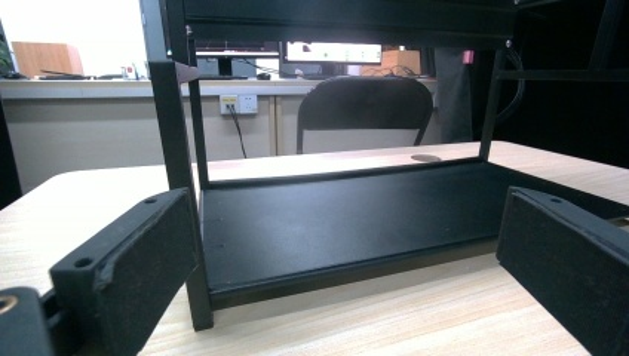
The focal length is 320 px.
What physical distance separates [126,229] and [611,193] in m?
0.511

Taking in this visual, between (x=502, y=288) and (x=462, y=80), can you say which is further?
(x=462, y=80)

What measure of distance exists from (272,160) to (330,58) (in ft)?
4.940

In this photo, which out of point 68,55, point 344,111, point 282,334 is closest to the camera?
point 282,334

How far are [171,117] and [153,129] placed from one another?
4.712 feet

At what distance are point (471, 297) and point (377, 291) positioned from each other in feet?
0.199

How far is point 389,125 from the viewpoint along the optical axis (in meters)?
1.083

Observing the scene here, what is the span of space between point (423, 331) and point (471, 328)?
0.028 m

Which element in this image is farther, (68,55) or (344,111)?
(68,55)

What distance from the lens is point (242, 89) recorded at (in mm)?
1479

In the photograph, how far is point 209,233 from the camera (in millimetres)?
266

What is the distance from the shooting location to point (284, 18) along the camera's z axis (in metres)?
0.301

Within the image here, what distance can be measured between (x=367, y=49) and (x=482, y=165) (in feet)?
5.283

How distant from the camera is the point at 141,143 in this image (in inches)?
55.46

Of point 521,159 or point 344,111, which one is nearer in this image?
point 521,159

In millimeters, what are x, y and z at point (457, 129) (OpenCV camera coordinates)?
(689, -236, 1549)

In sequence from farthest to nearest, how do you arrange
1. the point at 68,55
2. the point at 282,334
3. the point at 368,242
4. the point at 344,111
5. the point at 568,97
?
the point at 68,55
the point at 568,97
the point at 344,111
the point at 368,242
the point at 282,334

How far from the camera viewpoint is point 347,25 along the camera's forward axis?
31.8 centimetres

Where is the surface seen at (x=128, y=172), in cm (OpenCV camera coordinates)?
(-27.2, -0.9, 46.9)

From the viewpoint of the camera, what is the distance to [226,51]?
1729 mm

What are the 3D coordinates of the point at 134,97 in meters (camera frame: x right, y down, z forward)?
(-0.756, -0.342, 1.346)

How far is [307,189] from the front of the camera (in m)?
0.361

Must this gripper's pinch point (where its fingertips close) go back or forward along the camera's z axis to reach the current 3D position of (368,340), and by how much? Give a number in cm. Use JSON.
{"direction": "forward", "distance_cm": 6.4}

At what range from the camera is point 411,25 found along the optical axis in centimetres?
33.0

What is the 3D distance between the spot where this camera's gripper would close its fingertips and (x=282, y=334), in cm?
10.9

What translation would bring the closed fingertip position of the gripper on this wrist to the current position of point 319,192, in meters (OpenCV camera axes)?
(-0.004, 0.007, 0.241)

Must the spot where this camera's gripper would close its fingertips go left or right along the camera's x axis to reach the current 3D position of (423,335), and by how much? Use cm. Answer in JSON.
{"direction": "right", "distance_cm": 5.2}
